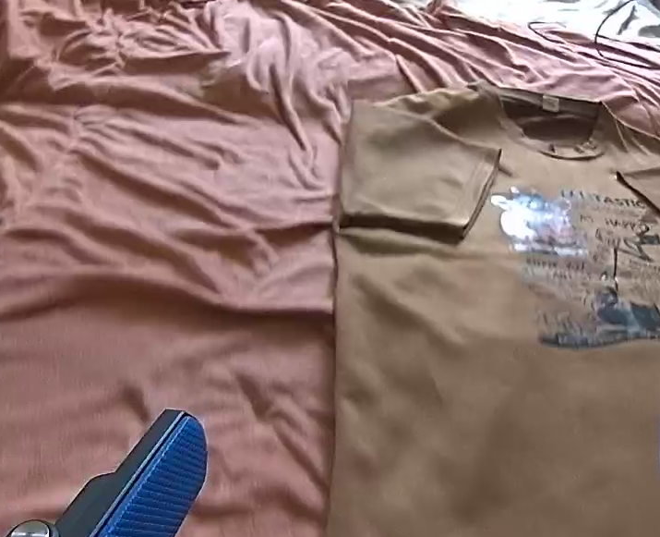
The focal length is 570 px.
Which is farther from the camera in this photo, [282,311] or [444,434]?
[282,311]

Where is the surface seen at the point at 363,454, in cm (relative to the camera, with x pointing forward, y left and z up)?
(32.9, -1.7, -11.1)

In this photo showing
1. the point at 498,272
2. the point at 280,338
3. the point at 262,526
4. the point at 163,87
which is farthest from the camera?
the point at 163,87

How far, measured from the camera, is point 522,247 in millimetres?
497

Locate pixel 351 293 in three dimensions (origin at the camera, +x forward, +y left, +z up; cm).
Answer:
(42.7, -1.6, -1.9)

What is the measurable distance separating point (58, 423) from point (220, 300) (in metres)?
0.150

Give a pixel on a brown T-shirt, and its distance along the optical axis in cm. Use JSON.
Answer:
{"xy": [518, 413], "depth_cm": 36.2}

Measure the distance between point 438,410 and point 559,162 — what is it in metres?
0.405

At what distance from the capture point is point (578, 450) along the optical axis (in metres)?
0.342

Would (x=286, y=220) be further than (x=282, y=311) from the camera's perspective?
Yes

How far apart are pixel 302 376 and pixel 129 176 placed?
28.2 cm

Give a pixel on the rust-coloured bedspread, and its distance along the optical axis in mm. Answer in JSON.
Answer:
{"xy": [112, 201], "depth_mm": 506}

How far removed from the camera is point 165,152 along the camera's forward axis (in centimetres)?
57.7

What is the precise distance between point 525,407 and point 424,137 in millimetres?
355

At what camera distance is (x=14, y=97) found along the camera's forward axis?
2.081 feet

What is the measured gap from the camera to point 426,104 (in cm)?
65.3

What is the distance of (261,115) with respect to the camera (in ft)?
2.130

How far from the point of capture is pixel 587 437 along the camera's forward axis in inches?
13.77

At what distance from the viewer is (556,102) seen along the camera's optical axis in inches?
27.37
